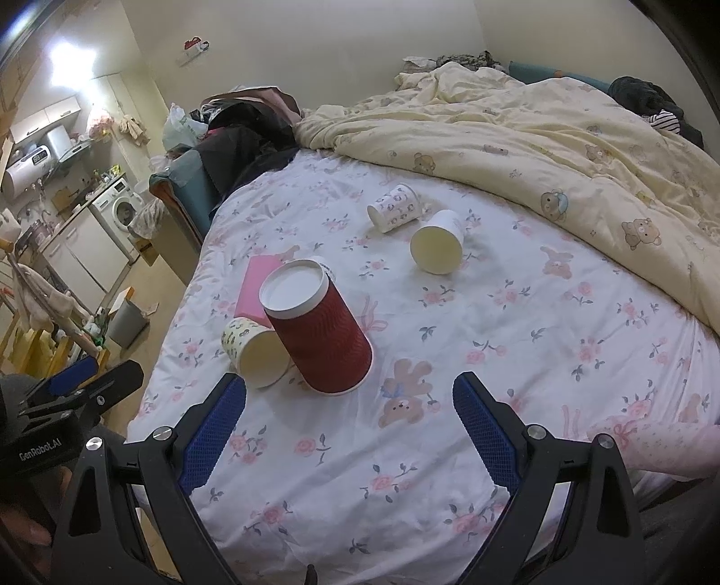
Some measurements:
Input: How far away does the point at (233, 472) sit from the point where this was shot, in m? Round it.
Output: 0.23 m
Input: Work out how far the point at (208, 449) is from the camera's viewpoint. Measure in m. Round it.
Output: 0.08 m
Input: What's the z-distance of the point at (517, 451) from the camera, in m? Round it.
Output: 0.06 m
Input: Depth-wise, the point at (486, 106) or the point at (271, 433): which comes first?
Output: The point at (271, 433)
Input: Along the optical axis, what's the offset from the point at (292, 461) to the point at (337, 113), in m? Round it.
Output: 0.78 m
